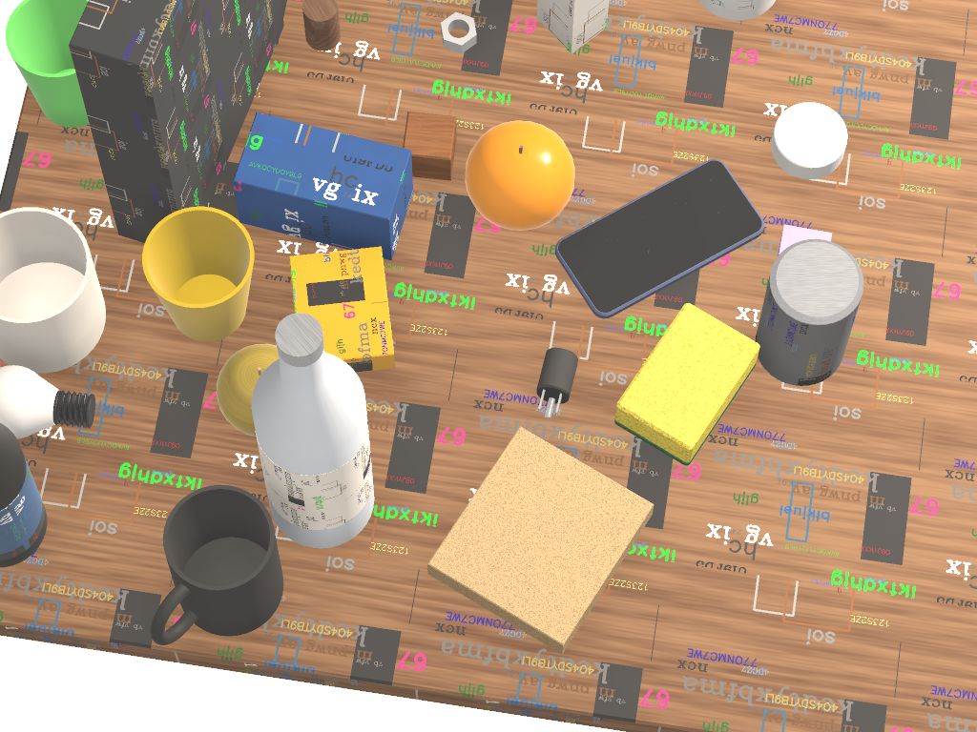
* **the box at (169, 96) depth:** 6 feet.
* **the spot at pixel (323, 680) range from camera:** 7 feet.
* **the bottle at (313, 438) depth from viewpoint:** 6 feet.
